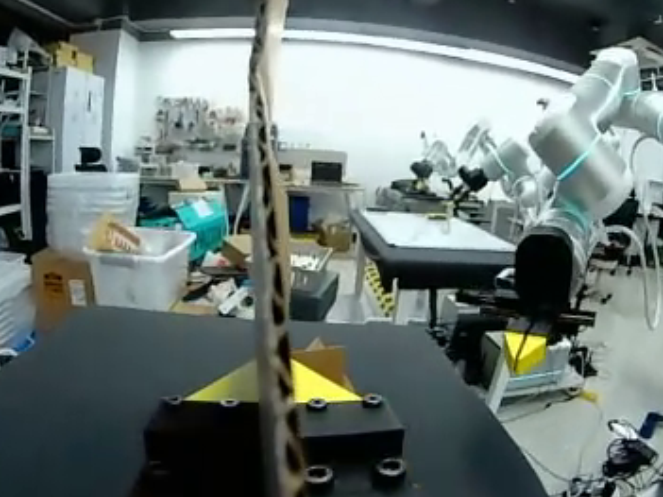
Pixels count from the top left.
Can you tell if point (x=223, y=80) is closer to the camera than point (x=237, y=331)?
No.
Can you tell if point (x=210, y=180) is closer to the camera than point (x=431, y=278)?
No.
Can you tell if point (x=216, y=308) is closer to the camera than point (x=106, y=29)?
Yes.
Camera-to-point (x=6, y=167) range? Tell me briefly.
Approximately 2.72m.
Based on this photo, what's the distance between point (x=6, y=167) and point (x=216, y=308)? Tell me briefly.
About 3.08m, straight-line.
Find the real distance, not the image one, between point (x=431, y=278) and point (x=223, y=80). Tell me briefly.
It's about 4.40m.
